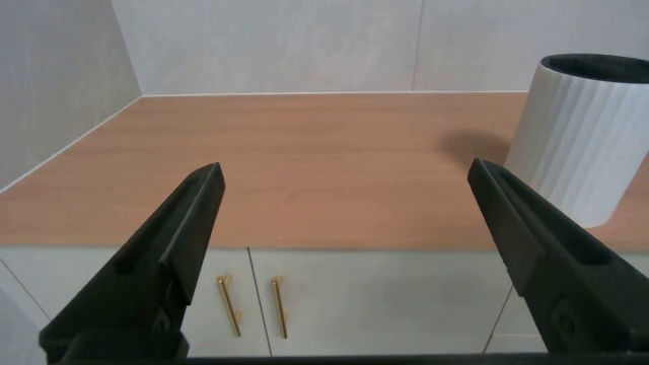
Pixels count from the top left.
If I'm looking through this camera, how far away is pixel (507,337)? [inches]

~24.1 inches

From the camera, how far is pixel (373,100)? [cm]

~89.9 centimeters

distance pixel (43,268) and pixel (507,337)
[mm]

~822 millimeters

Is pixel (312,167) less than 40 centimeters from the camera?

no

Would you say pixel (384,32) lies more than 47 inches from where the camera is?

no

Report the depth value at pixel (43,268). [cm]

~52.2 centimeters

